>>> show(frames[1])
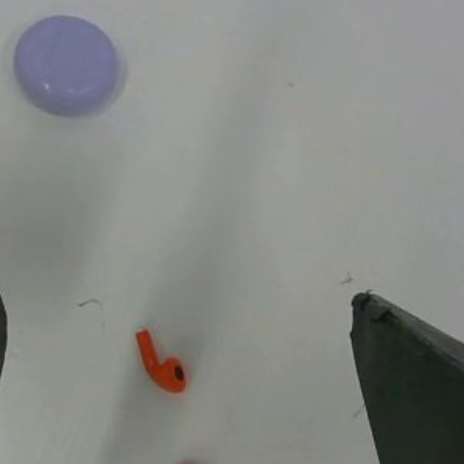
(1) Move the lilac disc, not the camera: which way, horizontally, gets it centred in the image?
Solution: Right
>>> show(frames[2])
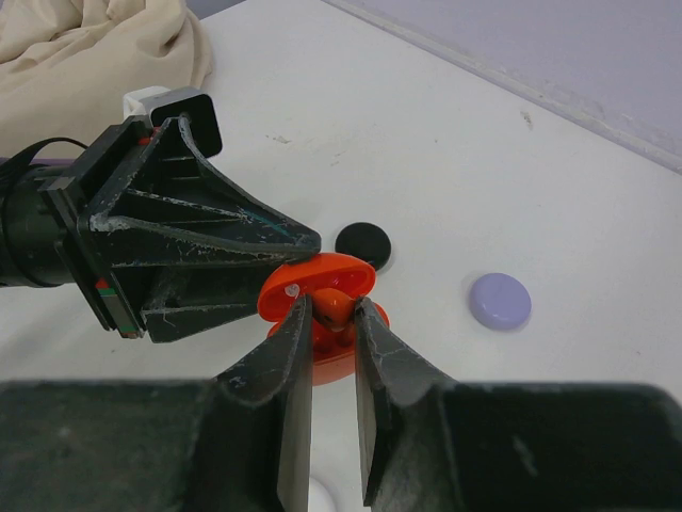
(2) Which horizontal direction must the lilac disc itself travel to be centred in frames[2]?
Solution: Left
